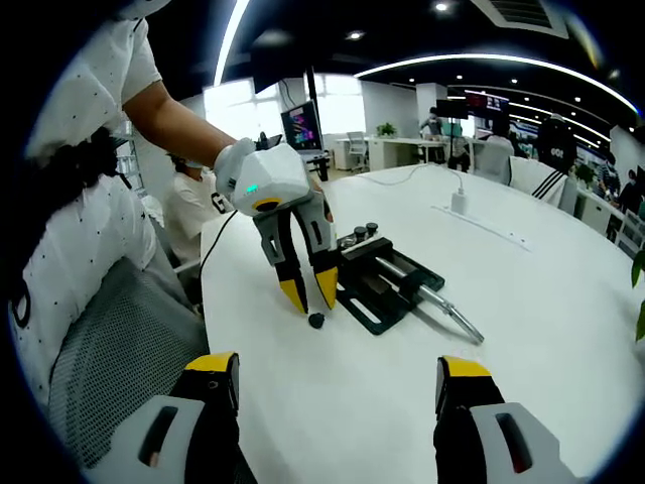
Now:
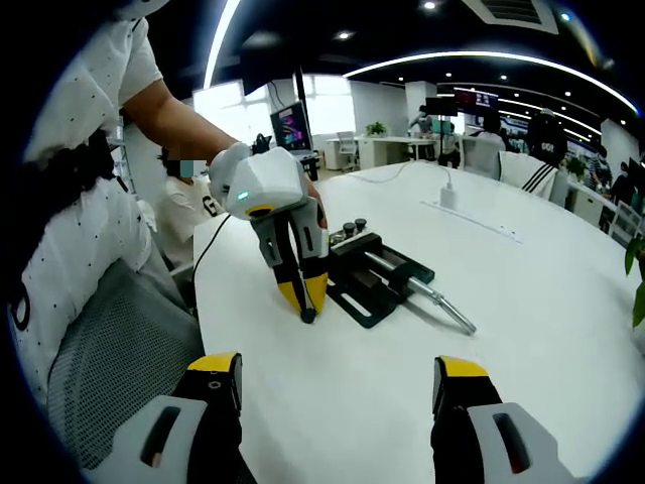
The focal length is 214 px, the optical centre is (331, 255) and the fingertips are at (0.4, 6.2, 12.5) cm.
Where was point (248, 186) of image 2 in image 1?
[256, 178]
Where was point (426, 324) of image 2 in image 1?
[435, 332]
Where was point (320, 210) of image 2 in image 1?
[326, 205]
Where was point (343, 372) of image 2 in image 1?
[349, 378]
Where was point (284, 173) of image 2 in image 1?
[291, 167]
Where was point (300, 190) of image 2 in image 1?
[307, 183]
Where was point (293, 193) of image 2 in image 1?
[300, 186]
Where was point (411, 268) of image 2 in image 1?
[422, 275]
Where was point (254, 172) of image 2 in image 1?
[262, 165]
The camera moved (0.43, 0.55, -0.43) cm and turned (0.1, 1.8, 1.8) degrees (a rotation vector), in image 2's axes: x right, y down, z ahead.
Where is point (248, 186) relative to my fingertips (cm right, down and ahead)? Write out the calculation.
In image 1: (256, 178)
Lens distortion: small
With the camera's turn undone = (256, 178) rotated by (-0.1, -1.8, -1.8) degrees = (246, 180)
Disparity in y = 180 − 186 = -6 px, too small to triangulate
Depth by eye ≈ 17.2 cm
Right of the camera ≈ -7.3 cm
Down from the camera ≈ -6.1 cm
Offset = (right, down, depth) − fingertips = (-7.3, -6.1, 17.2) − (0.4, 6.2, 12.5) = (-7.7, -12.3, 4.7) cm
Between the fingers? no
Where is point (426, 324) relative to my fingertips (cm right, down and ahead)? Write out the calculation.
In image 1: (435, 332)
Lens distortion: too large to triangulate
Depth by eye ≈ 22.2 cm
Right of the camera ≈ 11.1 cm
Down from the camera ≈ 7.9 cm
Offset = (right, down, depth) − fingertips = (11.1, 7.9, 22.2) − (0.4, 6.2, 12.5) = (10.7, 1.7, 9.7) cm
Between the fingers? no
